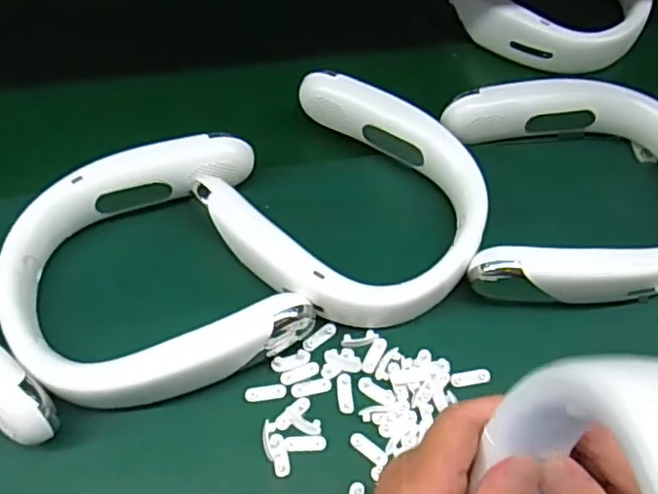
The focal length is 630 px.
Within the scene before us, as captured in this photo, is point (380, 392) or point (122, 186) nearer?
point (380, 392)

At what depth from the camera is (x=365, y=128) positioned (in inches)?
20.87

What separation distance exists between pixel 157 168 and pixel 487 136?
0.275 meters

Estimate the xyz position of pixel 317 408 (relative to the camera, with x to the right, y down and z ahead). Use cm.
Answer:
(-0.8, 11.2, 43.8)

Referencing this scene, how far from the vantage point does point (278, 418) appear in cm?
43.2

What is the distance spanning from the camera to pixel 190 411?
17.16 inches

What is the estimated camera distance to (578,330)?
47.7 centimetres

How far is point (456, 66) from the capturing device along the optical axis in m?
0.661

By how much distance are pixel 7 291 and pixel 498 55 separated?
48.9cm

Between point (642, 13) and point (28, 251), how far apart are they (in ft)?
1.952

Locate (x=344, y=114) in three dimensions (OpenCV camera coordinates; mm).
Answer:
(13, -111, 531)

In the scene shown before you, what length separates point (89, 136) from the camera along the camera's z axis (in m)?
0.805

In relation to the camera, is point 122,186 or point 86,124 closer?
point 122,186

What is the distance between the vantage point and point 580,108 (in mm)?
533

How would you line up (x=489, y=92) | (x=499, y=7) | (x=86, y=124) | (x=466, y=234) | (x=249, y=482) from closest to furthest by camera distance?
1. (x=249, y=482)
2. (x=466, y=234)
3. (x=489, y=92)
4. (x=499, y=7)
5. (x=86, y=124)

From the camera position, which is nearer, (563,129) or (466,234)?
(466,234)

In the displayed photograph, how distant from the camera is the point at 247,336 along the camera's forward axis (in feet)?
1.361

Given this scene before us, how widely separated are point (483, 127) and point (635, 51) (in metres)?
0.218

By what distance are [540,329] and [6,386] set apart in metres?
0.372

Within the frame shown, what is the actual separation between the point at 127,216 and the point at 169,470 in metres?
0.206

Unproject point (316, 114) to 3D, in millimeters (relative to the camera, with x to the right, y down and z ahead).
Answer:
(-11, -114, 543)

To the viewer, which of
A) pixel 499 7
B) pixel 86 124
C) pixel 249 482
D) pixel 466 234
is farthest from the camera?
pixel 86 124

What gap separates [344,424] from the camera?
17.03 inches
